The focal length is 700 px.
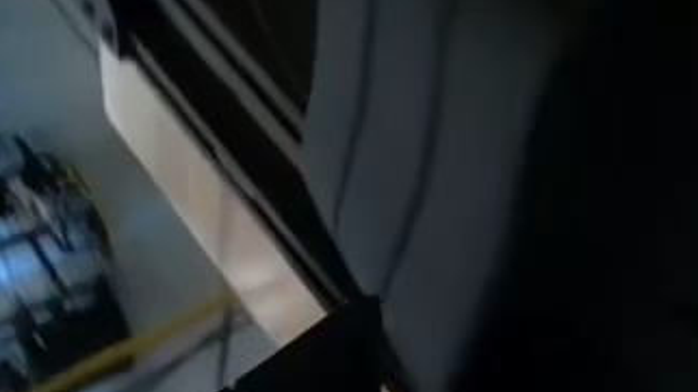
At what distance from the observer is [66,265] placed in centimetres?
365.7

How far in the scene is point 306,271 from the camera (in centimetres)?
26.9

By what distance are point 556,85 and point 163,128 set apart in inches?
10.89

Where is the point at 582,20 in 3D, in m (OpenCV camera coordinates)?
(0.034, -0.026, 0.100)

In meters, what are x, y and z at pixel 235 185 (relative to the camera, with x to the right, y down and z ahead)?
(-0.044, -0.004, 0.290)

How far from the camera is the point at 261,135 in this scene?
0.897 feet

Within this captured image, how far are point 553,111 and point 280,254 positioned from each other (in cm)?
20.1

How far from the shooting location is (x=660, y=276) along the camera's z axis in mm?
126

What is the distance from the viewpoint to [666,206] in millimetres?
119

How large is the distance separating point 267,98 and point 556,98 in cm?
16.2

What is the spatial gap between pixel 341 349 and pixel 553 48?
55 millimetres

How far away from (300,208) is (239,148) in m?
0.037

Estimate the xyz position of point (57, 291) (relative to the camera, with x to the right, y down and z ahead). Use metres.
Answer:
(-1.395, 0.468, 3.631)

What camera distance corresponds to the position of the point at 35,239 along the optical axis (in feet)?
11.989

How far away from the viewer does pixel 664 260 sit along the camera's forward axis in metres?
0.124

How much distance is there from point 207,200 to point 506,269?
23.7cm

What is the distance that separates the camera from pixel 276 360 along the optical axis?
0.083 meters

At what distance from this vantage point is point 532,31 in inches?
4.15
